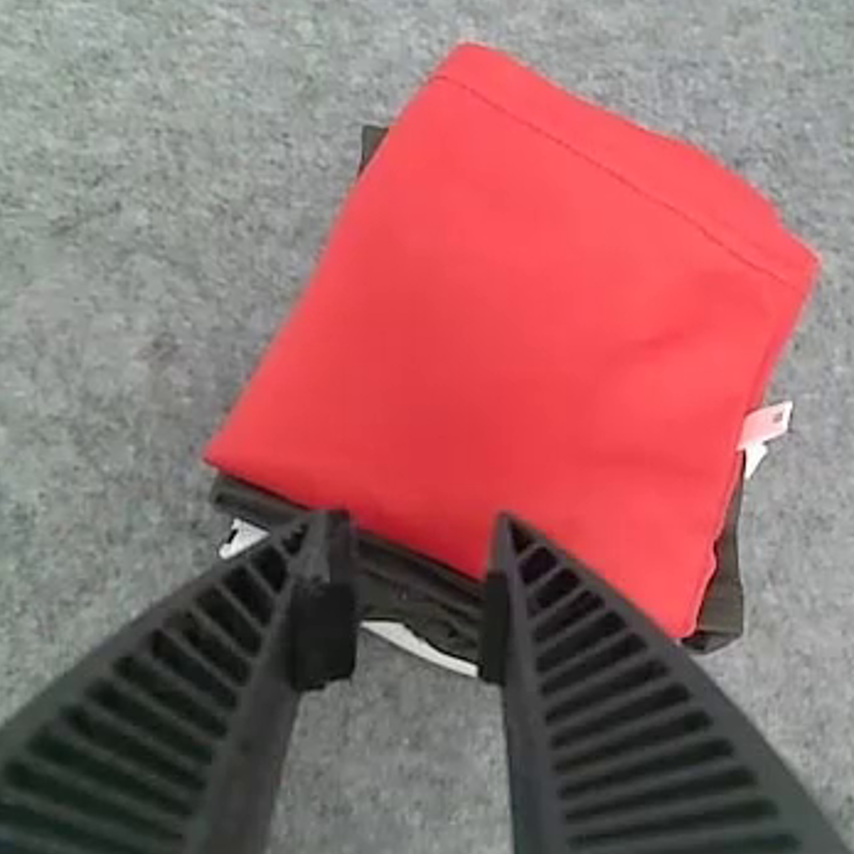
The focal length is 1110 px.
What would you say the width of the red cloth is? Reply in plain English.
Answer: The red cloth has a width of 13.4 centimetres.
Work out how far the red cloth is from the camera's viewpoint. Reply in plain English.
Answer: By my estimate, the red cloth is 33.4 centimetres from the camera.
